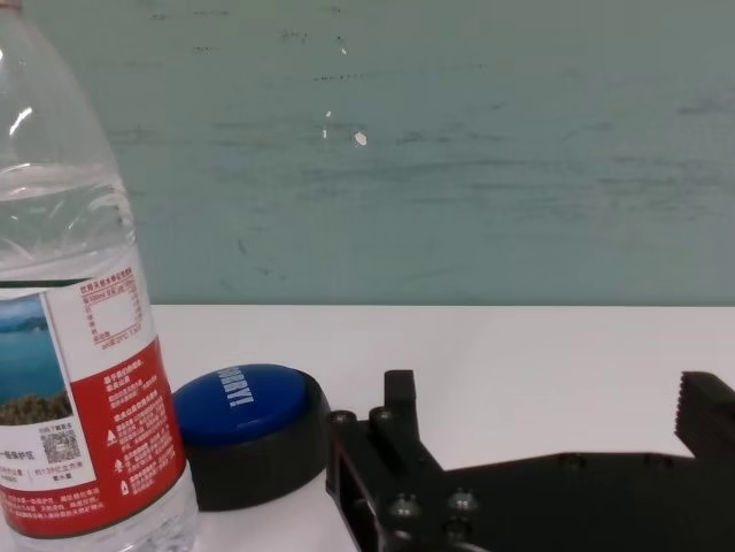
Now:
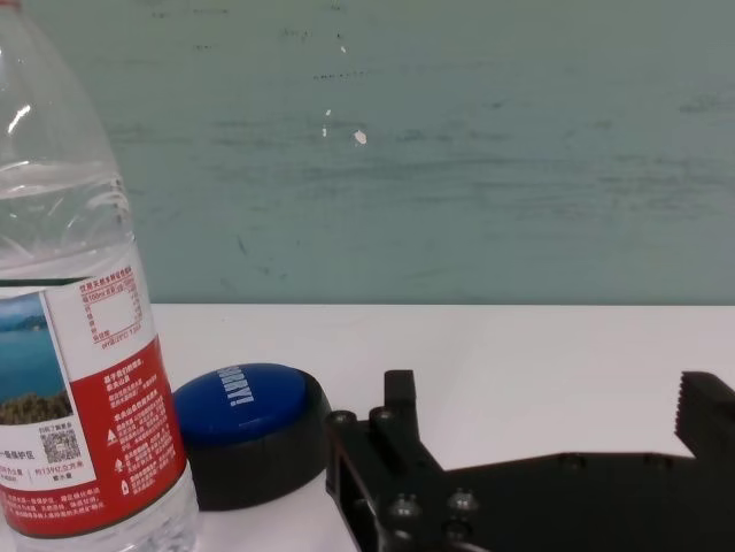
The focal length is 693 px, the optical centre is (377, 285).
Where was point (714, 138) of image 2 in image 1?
[714, 140]
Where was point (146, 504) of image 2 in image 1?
[145, 504]
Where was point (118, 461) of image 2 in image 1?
[118, 462]
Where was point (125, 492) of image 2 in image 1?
[125, 493]
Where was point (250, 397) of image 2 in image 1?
[250, 397]
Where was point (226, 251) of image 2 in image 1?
[227, 252]
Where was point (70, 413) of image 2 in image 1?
[70, 413]
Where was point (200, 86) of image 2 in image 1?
[200, 88]
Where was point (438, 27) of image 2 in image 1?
[437, 28]
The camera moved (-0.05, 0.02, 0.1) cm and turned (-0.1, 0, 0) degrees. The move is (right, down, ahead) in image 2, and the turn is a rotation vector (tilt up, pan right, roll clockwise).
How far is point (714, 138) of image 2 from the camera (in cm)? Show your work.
Same point in image 1: (714, 140)
Lens distortion: small
Without the rotation = (714, 140) rotated by (0.1, 0, 0) degrees = (714, 139)
Disparity in y = 139 - 138 = 1 px, too small to triangulate
Depth by eye ≈ 42.7 cm
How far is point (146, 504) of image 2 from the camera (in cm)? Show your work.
Same point in image 1: (145, 504)
Lens distortion: small
Without the rotation = (145, 504) rotated by (0.1, 0, 0) degrees = (145, 503)
Disparity in x = 145 - 146 = -1 px, too small to triangulate
Depth by eye ≈ 24.2 cm
